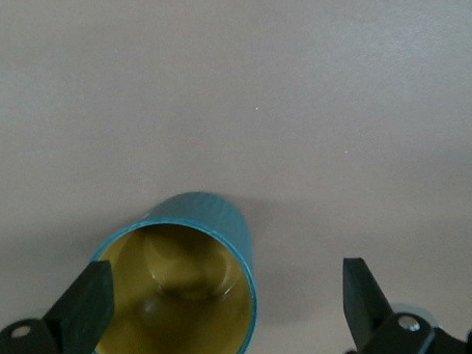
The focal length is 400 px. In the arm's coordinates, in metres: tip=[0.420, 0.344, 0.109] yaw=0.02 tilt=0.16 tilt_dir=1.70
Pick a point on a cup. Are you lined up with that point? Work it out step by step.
Cup: pixel (182, 262)
Where the gripper would land: (232, 250)
Gap right in the picture ~ -0.039 m
Gap up in the picture ~ -0.028 m
Picture right, in the arm's axes = (cos(yaw), sin(yaw)) = (cos(0.02), sin(0.02)) = (1.000, 0.020)
Picture up, in the arm's axes = (-sin(yaw), cos(yaw)) = (-0.020, 1.000)
Move = gap right * picture right + gap up * picture up = -0.039 * (1.000, 0.020) + (-0.028) * (-0.020, 1.000) = (-0.038, -0.029) m
Target = tip + move = (0.420, 0.344) + (-0.038, -0.029) = (0.382, 0.315) m
Distance to move = sqrt((-0.038)**2 + (-0.029)**2) = 0.048 m
Lined up (within 0.02 m)? 0.048 >= 0.02, so no
